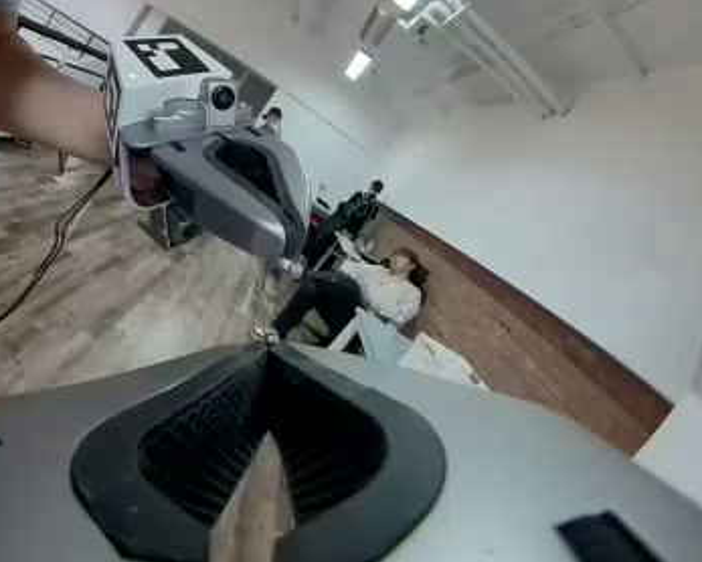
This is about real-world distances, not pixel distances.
Distance of the spot at pixel x=211, y=102 relative to the spot at pixel x=27, y=354?

137.7 centimeters.

Is the distance from the camera to the spot at pixel x=27, y=354 smaller than the distance from the camera to the spot at pixel x=57, y=294? (yes/no)

Yes.

i need the depth for the spot at pixel x=108, y=217

169.2 centimeters.

Measure the spot at pixel x=197, y=85 to the spot at pixel x=140, y=154, straight line.

6.2 centimeters.

Find how much deeper the spot at pixel x=195, y=306 is than the spot at pixel x=197, y=85 in this image.

164.6 centimeters.

